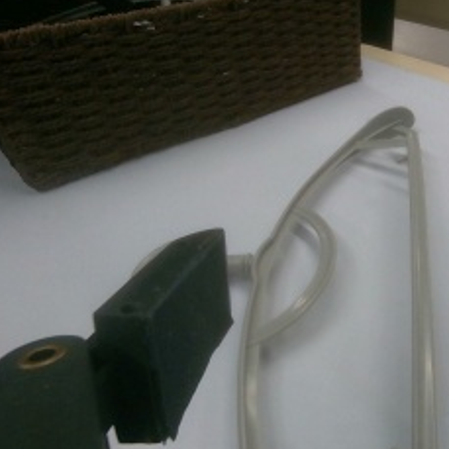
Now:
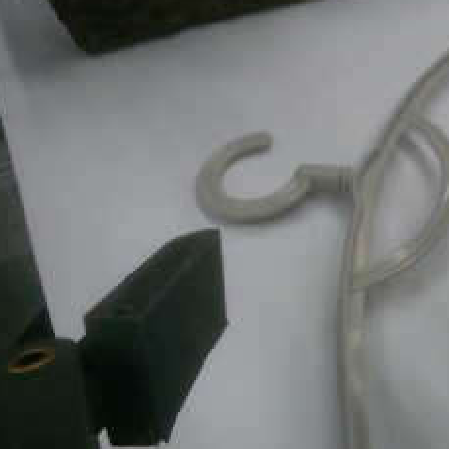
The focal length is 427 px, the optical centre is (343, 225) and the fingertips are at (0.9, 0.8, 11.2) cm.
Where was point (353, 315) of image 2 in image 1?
[251, 363]
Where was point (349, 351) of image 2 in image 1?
[248, 389]
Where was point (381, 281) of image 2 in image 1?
[277, 332]
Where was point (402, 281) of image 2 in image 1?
[296, 335]
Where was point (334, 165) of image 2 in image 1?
[238, 254]
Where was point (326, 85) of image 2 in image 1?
[236, 194]
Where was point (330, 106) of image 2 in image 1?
[239, 211]
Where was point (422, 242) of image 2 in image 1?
[313, 290]
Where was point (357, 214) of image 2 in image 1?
[256, 287]
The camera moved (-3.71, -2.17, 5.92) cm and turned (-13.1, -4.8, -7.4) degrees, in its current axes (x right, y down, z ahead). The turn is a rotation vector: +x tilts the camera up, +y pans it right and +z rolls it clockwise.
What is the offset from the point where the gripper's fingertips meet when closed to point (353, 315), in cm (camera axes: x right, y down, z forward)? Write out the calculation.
In image 1: (251, 363)
Lens distortion: small
With the camera's turn undone = (251, 363) rotated by (13.1, 4.8, 7.4) degrees = (281, 250)
Disparity in x = 281 - 353 = -72 px
Pixels from centre = 281 - 343 = -62 px
Depth = (focal length · move right - pixels from centre · move ahead) / disparity = (427 · (-3.71) - (-62) · 5.92) / (-72) = (-1584.17 - (-367.04)) / (-72) = -1217.13 / (-72) = 16.9 cm
Right of the camera = (x - centre x) · depth / focal length = (353 - 343) · 16.9 / 427 = 0.4 cm
Down from the camera = (y - centre y) · depth / focal length = (315 - 225) · 16.9 / 427 = 3.6 cm
Offset = (right, down, depth) - fingertips = (0.4, 3.6, 16.9) - (0.9, 0.8, 11.2) = (-0.5, 2.8, 5.7) cm
Would closing now pinch that exact spot? no
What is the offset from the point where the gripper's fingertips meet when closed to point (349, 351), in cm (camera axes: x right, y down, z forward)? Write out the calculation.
In image 1: (248, 389)
Lens distortion: small
With the camera's turn undone = (248, 389) rotated by (13.1, 4.8, 7.4) degrees = (276, 273)
Disparity in y = 273 - 351 = -78 px
Pixels from centre = 273 - 225 = 48 px
Depth = (focal length · move down - pixels from centre · move ahead) / disparity = (427 · (-2.17) - 48 · 5.92) / (-78) = (-926.59 - 284.16) / (-78) = -1210.75 / (-78) = 15.5 cm
Right of the camera = (x - centre x) · depth / focal length = (349 - 343) · 15.5 / 427 = 0.2 cm
Down from the camera = (y - centre y) · depth / focal length = (351 - 225) · 15.5 / 427 = 4.6 cm
Offset = (right, down, depth) - fingertips = (0.2, 4.6, 15.5) - (0.9, 0.8, 11.2) = (-0.7, 3.8, 4.3) cm
Would closing now pinch that exact spot? no
